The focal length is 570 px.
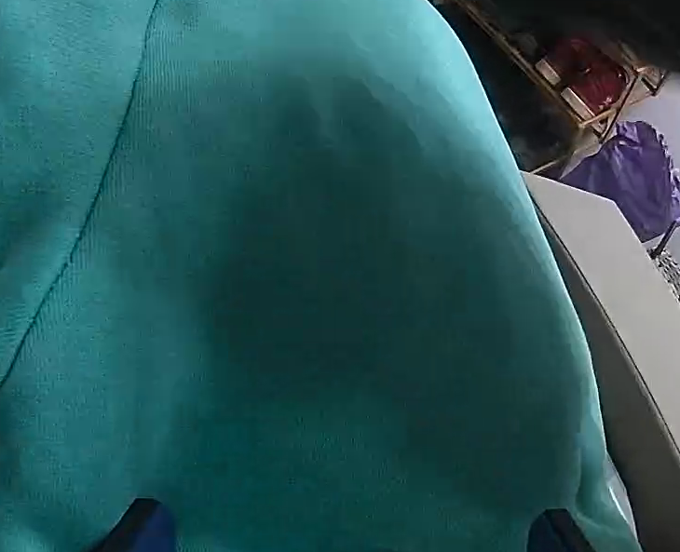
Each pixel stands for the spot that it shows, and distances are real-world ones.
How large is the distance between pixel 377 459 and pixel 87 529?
62 millimetres

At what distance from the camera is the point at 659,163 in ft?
3.65

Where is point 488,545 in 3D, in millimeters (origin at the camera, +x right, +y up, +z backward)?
(34, -60, -116)

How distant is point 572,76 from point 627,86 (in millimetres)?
134

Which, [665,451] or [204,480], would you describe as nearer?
[204,480]

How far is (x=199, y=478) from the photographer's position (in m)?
0.11

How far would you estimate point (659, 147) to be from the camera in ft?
3.67

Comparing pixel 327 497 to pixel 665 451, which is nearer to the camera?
pixel 327 497

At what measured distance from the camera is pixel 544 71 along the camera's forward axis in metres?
1.27

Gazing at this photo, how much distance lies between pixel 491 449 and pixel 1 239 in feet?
0.37

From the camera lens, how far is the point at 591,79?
47.52 inches

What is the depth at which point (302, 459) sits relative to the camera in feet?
0.38

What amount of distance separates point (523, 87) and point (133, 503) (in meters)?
1.42

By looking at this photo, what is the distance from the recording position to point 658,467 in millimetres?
322

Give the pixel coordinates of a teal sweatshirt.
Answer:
(255, 255)

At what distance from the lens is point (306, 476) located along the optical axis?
0.11 m

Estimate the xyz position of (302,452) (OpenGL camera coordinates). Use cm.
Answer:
(-0.8, -3.6, -11.5)
